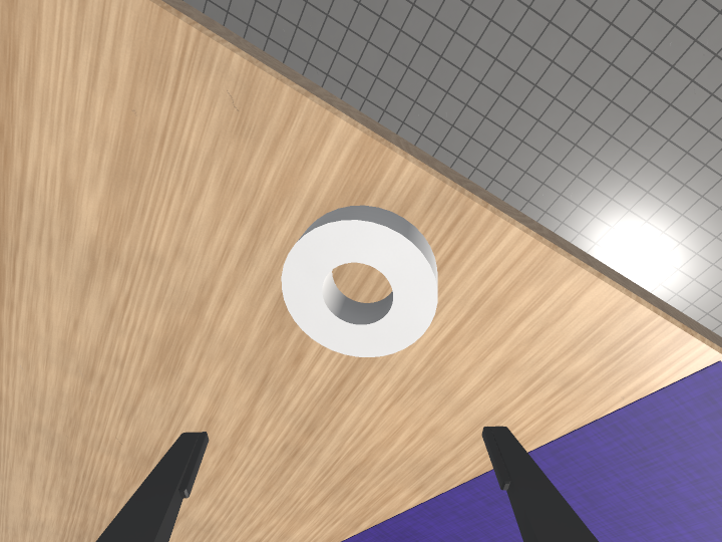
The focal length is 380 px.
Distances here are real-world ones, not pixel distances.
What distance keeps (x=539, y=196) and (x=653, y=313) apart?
655 millimetres

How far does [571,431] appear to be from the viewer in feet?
0.683

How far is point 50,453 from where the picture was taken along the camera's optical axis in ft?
1.020

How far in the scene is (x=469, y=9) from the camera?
641 millimetres

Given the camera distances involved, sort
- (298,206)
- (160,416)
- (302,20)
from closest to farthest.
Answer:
(298,206) → (160,416) → (302,20)

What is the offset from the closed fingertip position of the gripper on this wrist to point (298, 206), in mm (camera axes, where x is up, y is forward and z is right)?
(83, 48, -24)

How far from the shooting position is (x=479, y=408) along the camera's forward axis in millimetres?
212

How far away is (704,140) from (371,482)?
2.681ft

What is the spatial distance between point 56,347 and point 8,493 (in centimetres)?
23.3

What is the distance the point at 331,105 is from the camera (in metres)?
0.154

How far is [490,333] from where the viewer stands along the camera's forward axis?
18.8cm

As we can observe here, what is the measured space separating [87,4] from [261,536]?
366 mm

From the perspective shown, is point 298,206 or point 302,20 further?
point 302,20

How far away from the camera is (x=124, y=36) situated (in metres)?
0.153

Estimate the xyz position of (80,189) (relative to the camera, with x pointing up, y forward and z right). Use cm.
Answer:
(4.1, 19.0, -14.0)

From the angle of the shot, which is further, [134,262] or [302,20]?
[302,20]

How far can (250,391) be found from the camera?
237 mm

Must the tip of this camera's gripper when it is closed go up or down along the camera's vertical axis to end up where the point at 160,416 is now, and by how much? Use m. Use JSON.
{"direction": "down", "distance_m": 0.047}

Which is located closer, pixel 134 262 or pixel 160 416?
pixel 134 262

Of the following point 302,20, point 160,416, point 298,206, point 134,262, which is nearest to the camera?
point 298,206

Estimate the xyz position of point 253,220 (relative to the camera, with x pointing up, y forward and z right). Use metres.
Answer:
(0.024, 0.182, -0.051)

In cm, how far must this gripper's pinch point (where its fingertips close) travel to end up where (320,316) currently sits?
6.2

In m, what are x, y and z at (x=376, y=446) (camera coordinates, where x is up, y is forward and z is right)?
(-0.111, 0.240, 0.010)

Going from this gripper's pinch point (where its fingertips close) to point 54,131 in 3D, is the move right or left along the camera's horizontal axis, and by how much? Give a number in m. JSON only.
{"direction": "left", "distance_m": 0.139}

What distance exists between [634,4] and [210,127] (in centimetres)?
75.6

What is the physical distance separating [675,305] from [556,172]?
1.336 ft

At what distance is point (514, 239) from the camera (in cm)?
16.4
